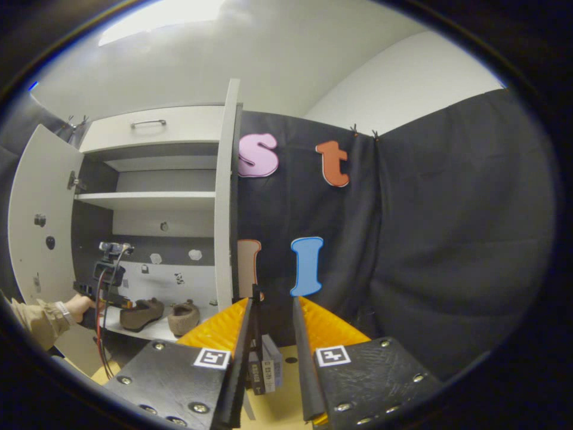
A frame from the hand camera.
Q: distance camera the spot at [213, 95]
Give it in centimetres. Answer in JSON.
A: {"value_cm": 150.0}
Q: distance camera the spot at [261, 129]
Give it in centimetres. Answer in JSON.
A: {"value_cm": 78.6}
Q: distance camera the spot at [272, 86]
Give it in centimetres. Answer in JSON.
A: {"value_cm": 160.6}
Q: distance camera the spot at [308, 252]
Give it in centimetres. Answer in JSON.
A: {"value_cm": 75.9}
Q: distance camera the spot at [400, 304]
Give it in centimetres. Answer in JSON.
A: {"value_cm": 65.9}
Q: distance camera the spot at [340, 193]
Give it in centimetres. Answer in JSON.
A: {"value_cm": 86.2}
